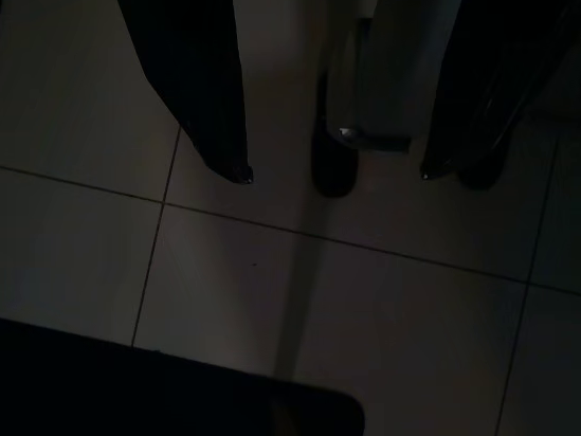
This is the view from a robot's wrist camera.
Q: how far away is the spot at column 291, row 265 from the camera in this shot
(Unit: metres) Number only.
A: 0.647
Q: need distance the spot at column 130, row 306 to the spot at column 225, row 326
(Unit: metres) Number only.
A: 0.147
Q: Give me the range from the camera to the spot at column 341, row 371. (Unit: metres) Number only.
A: 0.620
Q: Please tell me the depth of the spot at column 130, row 306 as seen from the camera. (Unit: metres) Number only.
A: 0.649
Q: Report the depth value at the spot at column 225, row 326. (Unit: metres) Number only.
A: 0.637
